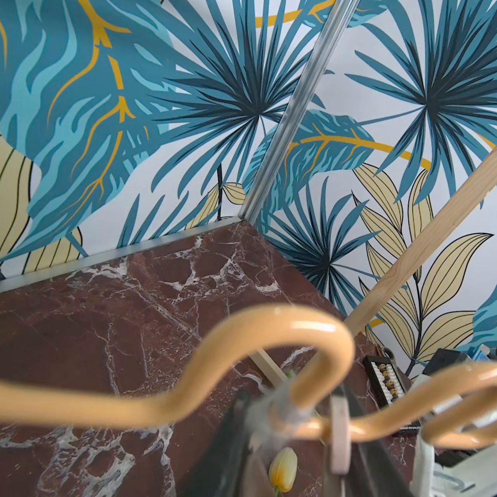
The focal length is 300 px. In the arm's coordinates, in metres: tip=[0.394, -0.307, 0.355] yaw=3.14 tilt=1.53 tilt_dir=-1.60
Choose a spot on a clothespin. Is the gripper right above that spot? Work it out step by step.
Clothespin: pixel (340, 435)
Going straight down, the gripper lands: below the image
Offset right in the image ≈ 0.004 m
Offset up in the image ≈ -0.018 m (as if seen from straight overhead; perspective puts the point's pixel above the landing spot)
Image right, in the arm's axes = (cos(yaw), sin(yaw)) = (cos(3.14), sin(3.14)) = (-1.000, 0.002)
Image up, in the arm's axes = (-sin(yaw), cos(yaw)) = (-0.002, -1.000)
Move = offset right × image right + offset up × image up = 0.004 × (-1.000, 0.002) + (-0.018) × (-0.002, -1.000) = (-0.004, 0.018) m
Goal = tip + move = (0.394, -0.307) + (-0.004, 0.018) = (0.390, -0.289) m
Length of the move = √((-0.004)² + 0.018²) = 0.018 m
Lined up (within 0.02 m)? 0.018 < 0.02, so yes
